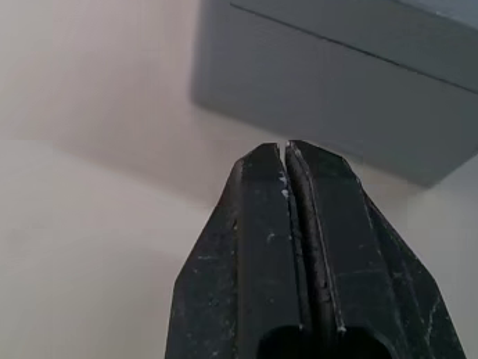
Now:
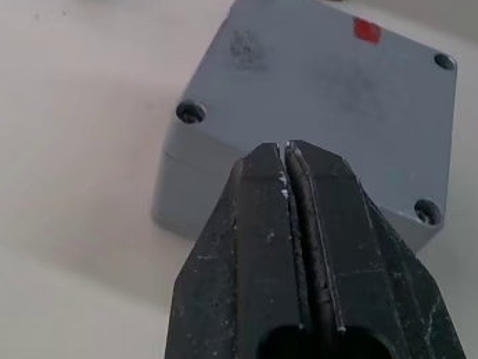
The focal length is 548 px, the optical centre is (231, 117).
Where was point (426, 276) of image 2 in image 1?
on the gripper
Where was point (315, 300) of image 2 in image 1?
on the gripper
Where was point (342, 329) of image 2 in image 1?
on the gripper
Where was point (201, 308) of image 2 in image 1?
on the gripper
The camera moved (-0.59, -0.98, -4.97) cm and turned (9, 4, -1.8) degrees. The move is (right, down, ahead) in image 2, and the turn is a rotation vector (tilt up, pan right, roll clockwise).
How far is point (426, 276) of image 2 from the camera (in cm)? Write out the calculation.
Match in image 1: it moves with the camera, so can't triangulate
Estimated depth ≈ 6.4 cm
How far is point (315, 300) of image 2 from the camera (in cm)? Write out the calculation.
Match in image 1: it moves with the camera, so can't triangulate
Estimated depth ≈ 6.0 cm
